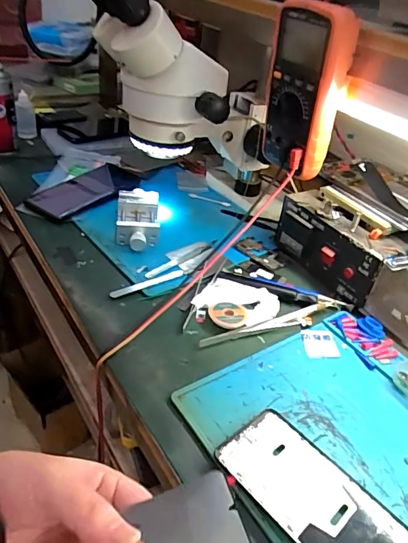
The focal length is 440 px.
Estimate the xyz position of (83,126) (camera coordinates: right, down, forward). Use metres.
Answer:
(-0.243, -0.294, 0.894)

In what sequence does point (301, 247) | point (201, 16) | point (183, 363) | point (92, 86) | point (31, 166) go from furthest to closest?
1. point (92, 86)
2. point (31, 166)
3. point (201, 16)
4. point (301, 247)
5. point (183, 363)

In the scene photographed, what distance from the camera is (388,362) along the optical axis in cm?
46.2

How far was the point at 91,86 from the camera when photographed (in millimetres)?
1014

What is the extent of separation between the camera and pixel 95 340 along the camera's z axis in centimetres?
45.5

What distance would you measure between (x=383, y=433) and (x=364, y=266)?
18.9 cm

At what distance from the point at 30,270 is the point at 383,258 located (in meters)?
0.583

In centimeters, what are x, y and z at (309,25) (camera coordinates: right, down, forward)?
(11.1, -25.8, 44.5)

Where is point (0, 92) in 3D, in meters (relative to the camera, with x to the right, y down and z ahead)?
(-0.317, -0.281, 0.701)

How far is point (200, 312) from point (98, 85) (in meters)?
0.735

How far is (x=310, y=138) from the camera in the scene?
0.478 m

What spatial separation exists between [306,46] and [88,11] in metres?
0.928

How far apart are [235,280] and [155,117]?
0.748 feet

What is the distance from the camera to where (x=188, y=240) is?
24.51 inches

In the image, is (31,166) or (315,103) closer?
(315,103)

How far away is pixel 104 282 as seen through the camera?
0.524m

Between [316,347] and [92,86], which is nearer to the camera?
[316,347]

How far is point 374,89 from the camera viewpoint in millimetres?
445

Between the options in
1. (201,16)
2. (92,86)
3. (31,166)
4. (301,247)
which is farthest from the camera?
(92,86)

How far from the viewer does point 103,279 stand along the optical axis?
0.528 meters

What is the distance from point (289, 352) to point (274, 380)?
0.050 meters

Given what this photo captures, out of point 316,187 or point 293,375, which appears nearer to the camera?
point 293,375

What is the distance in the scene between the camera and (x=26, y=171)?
0.730m
